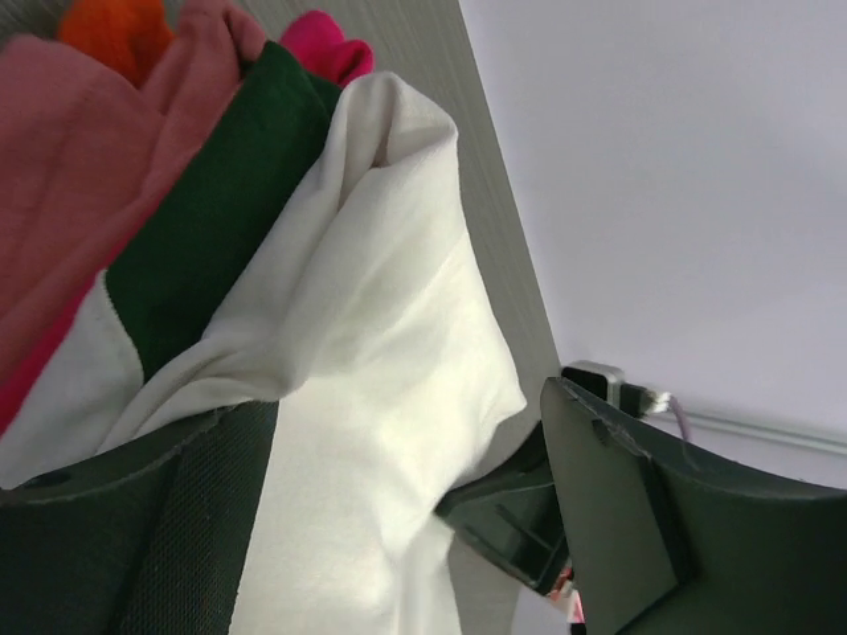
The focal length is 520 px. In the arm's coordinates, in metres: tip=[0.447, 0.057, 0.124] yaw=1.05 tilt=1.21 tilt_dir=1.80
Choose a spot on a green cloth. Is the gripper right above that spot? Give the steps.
Green cloth: pixel (278, 119)
Where the gripper would land: (326, 370)
Offset right in the picture ≈ -0.016 m
Offset up in the picture ≈ 0.073 m
Picture right, in the arm's axes = (cos(yaw), sin(yaw)) = (cos(1.05), sin(1.05)) = (0.498, 0.867)
Picture up, in the arm's axes = (-sin(yaw), cos(yaw)) = (-0.867, 0.498)
Move = offset right × picture right + offset up × picture up = -0.016 × (0.498, 0.867) + 0.073 × (-0.867, 0.498) = (-0.071, 0.022) m
New position = tip + move = (0.447, 0.057) + (-0.071, 0.022) = (0.376, 0.079) m
Length of the move = √((-0.071)² + 0.022²) = 0.074 m
Lined up (within 0.02 m)? 0.074 ≥ 0.02, so no
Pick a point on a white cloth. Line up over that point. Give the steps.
White cloth: pixel (357, 318)
Where the gripper would land: (326, 370)
Offset right in the picture ≈ 0.003 m
Offset up in the picture ≈ 0.018 m
Picture right, in the arm's axes = (cos(yaw), sin(yaw)) = (cos(1.05), sin(1.05)) = (0.498, 0.867)
Picture up, in the arm's axes = (-sin(yaw), cos(yaw)) = (-0.867, 0.498)
Move = offset right × picture right + offset up × picture up = 0.003 × (0.498, 0.867) + 0.018 × (-0.867, 0.498) = (-0.014, 0.012) m
New position = tip + move = (0.447, 0.057) + (-0.014, 0.012) = (0.433, 0.069) m
Length of the move = √((-0.014)² + 0.012²) = 0.018 m
Lined up to begin with (within 0.02 m)? 0.018 < 0.02, so yes
